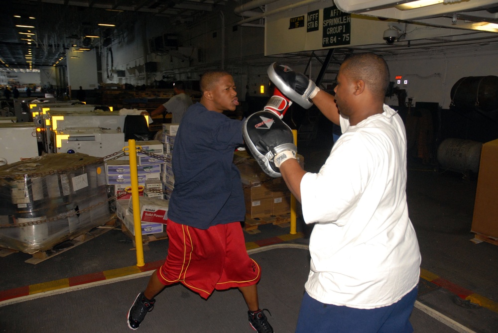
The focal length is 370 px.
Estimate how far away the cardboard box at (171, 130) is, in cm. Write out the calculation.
Edges: (162, 126), (179, 126)
Real size ~ 25.9 cm
Size in the image = 179 - 162 = 17 px
Distance = focal length * real size / size in the image = 370 * 25.9 / 17 = 563.7 cm
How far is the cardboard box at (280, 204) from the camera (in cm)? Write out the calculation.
Edges: (281, 196), (281, 214)
Real size ~ 28.2 cm
Size in the image = 214 - 196 = 18 px
Distance = focal length * real size / size in the image = 370 * 28.2 / 18 = 579.7 cm
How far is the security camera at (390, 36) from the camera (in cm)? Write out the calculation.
Edges: (385, 41), (397, 29)
Real size ~ 27.0 cm
Size in the image = sqrt((397 - 385)**2 + (41 - 29)**2) = 17 px
Distance = focal length * real size / size in the image = 370 * 27.0 / 17 = 587.6 cm
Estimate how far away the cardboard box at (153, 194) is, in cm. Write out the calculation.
Edges: (144, 192), (163, 194)
Real size ~ 30.0 cm
Size in the image = sqrt((163 - 144)**2 + (194 - 192)**2) = 19 px
Distance = focal length * real size / size in the image = 370 * 30.0 / 19 = 584.2 cm
